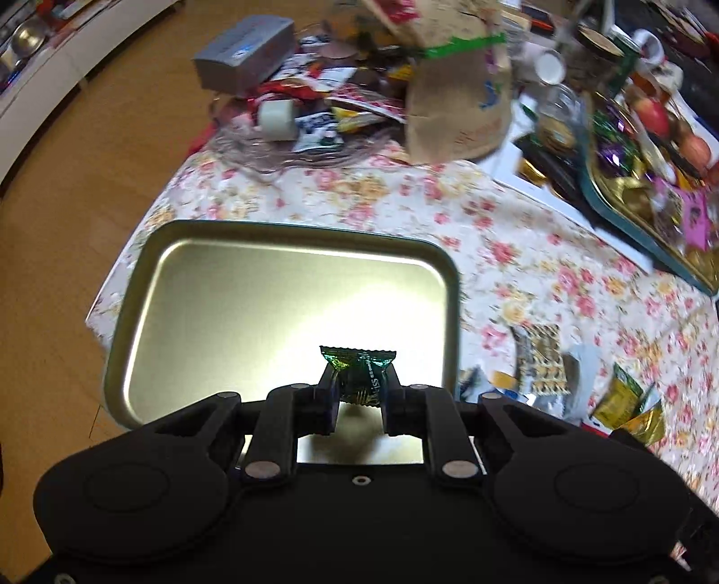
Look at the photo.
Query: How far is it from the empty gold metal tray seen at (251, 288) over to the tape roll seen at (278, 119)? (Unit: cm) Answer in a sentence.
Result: The actual distance between the empty gold metal tray seen at (251, 288) and the tape roll seen at (278, 119) is close to 17.9 centimetres.
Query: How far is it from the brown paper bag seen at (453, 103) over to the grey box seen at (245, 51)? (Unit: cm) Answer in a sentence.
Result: The actual distance between the brown paper bag seen at (453, 103) and the grey box seen at (245, 51) is close to 25.2 centimetres.
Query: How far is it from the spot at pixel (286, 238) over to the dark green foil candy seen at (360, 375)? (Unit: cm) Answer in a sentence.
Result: The actual distance between the spot at pixel (286, 238) and the dark green foil candy seen at (360, 375) is close to 20.4 centimetres.
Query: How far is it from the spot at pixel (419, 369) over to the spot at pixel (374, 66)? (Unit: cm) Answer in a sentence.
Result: The actual distance between the spot at pixel (419, 369) and the spot at pixel (374, 66) is close to 39.0 centimetres.
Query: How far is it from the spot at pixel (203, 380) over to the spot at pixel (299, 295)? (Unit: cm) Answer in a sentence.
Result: The actual distance between the spot at pixel (203, 380) and the spot at pixel (299, 295) is close to 12.1 centimetres.
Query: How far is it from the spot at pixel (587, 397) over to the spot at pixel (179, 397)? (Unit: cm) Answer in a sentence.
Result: The actual distance between the spot at pixel (587, 397) and the spot at pixel (179, 397) is close to 37.6 centimetres.
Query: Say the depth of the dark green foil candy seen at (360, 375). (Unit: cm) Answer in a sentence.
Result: The camera is separated from the dark green foil candy seen at (360, 375) by 14.4 centimetres.
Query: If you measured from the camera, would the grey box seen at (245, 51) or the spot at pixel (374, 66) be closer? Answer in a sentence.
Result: When the grey box seen at (245, 51) and the spot at pixel (374, 66) are compared by distance to the camera, the closer is the grey box seen at (245, 51).
